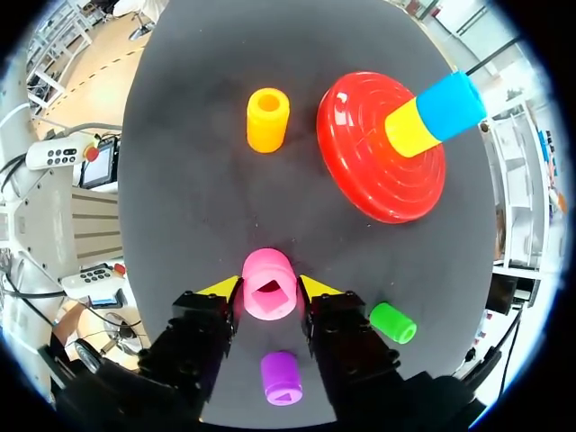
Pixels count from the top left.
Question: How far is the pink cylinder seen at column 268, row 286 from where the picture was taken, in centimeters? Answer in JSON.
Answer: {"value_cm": 10.8}

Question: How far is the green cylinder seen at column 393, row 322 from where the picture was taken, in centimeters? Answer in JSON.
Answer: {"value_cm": 13.1}

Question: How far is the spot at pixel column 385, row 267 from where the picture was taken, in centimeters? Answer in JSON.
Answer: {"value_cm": 16.9}

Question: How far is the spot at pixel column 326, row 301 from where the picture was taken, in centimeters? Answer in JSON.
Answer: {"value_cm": 7.3}

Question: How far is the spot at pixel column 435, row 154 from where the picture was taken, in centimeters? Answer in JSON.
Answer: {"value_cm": 15.6}

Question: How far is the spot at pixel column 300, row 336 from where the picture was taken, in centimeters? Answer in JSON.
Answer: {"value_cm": 15.8}

